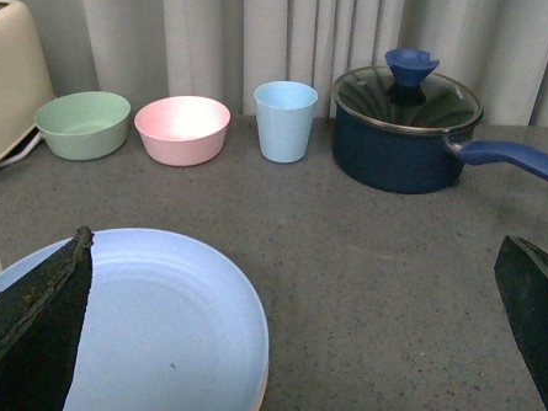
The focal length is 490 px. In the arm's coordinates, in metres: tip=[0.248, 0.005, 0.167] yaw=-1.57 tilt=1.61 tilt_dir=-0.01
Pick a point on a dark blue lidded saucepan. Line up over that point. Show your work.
Dark blue lidded saucepan: pixel (408, 129)
Going straight down, the gripper lands: below the image
Gap right in the image: about 0.149 m
Gap up in the image: about 0.366 m
Image right, in the arm's axes = (cos(yaw), sin(yaw)) = (cos(-1.57), sin(-1.57)) = (0.001, -1.000)
Image up, in the arm's axes = (-sin(yaw), cos(yaw)) = (1.000, 0.001)
Move = gap right * image right + gap up * image up = 0.149 * (0.001, -1.000) + 0.366 * (1.000, 0.001) = (0.366, -0.149) m
Target = tip + move = (0.248, 0.005) + (0.366, -0.149) = (0.614, -0.144) m
Distance to move = sqrt(0.366^2 + (-0.149)^2) = 0.395 m
Lined up already (within 0.02 m)? 0.395 >= 0.02, so no
